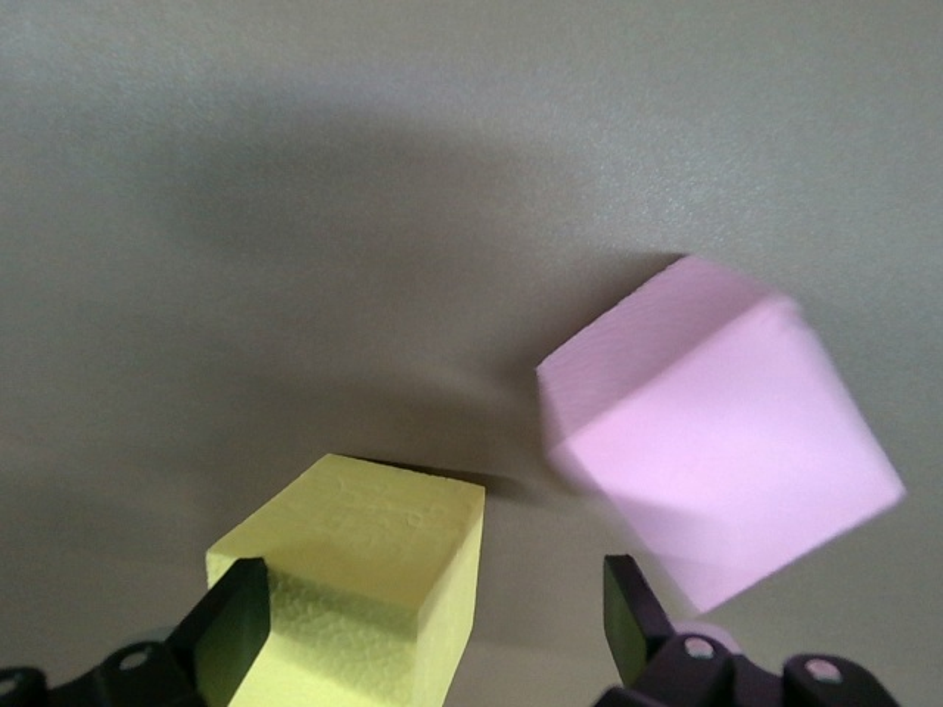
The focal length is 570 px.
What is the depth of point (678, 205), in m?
0.172
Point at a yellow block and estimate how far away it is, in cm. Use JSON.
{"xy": [369, 545], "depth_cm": 15.6}
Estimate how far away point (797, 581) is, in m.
0.209
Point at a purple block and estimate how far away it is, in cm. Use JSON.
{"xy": [699, 405], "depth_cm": 13.0}
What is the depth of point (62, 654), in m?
0.233
